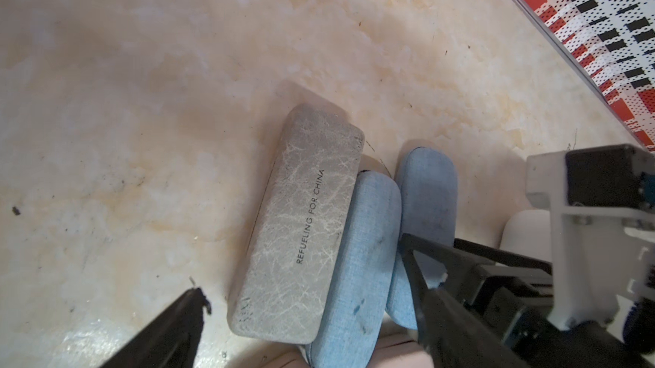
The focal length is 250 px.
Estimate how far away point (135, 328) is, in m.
0.166
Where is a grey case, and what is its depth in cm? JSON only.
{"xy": [279, 289], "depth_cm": 17.3}
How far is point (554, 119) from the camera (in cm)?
40.7
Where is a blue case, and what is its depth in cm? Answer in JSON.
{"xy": [339, 350], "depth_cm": 18.9}
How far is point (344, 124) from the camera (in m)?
0.206
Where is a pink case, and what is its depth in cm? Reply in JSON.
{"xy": [400, 364], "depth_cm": 21.3}
